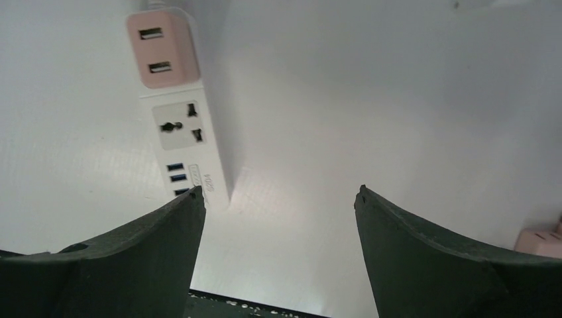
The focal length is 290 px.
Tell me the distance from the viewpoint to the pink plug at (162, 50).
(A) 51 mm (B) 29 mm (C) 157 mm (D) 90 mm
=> C
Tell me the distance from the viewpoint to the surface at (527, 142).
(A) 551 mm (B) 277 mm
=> B
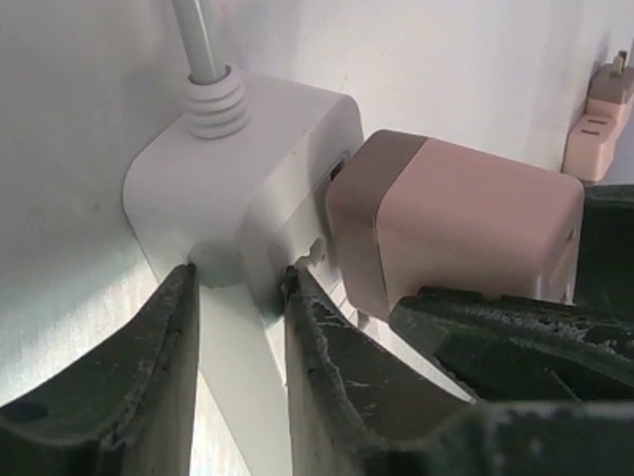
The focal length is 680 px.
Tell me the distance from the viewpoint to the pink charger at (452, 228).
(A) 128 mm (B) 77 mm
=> A
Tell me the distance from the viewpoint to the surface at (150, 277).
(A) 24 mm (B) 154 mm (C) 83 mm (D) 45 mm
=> B
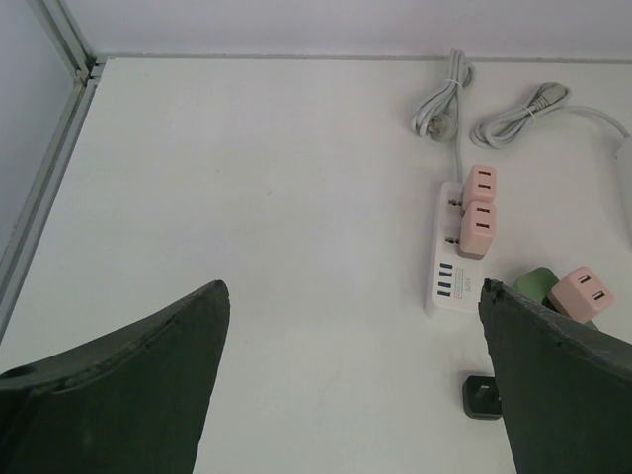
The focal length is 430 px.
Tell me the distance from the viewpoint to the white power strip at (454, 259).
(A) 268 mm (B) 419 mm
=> B
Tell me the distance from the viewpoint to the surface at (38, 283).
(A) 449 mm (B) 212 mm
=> A
